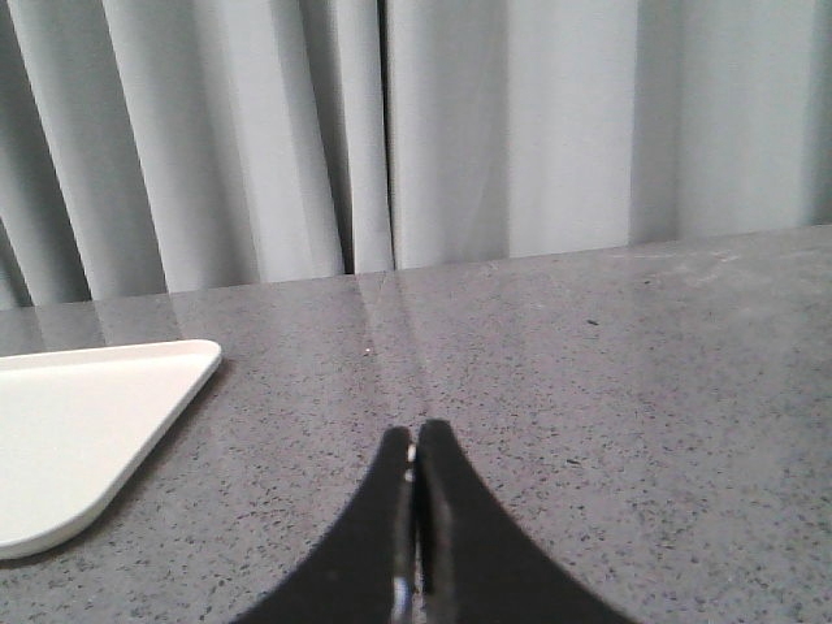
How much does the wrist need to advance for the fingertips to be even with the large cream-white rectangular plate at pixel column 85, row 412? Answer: 0.261 metres
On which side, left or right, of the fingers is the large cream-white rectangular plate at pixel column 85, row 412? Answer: left
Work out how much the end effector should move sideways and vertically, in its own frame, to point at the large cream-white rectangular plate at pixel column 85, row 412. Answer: left: 0.214 metres and down: 0.143 metres
